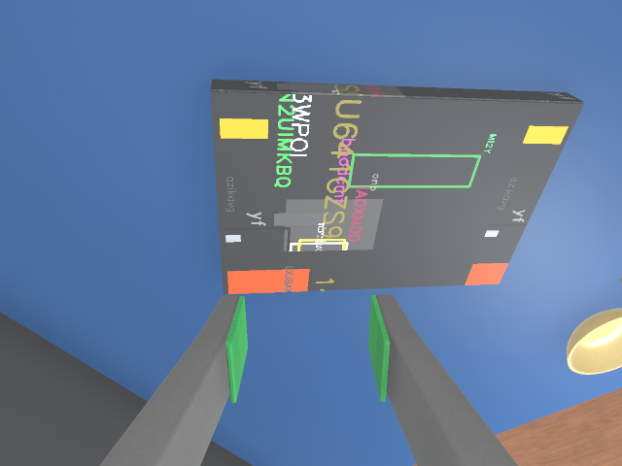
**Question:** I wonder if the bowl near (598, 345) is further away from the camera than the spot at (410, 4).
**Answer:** yes

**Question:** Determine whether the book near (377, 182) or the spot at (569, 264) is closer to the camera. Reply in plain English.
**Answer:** Pretty sure it's the book near (377, 182).

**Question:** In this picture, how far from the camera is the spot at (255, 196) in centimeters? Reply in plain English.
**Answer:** Depth: 27.5 cm.

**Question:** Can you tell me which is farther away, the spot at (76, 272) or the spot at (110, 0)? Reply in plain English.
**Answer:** The spot at (76, 272) sits farther back.

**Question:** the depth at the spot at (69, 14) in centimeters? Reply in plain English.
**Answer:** Roughly 21.6 cm from the viewpoint.

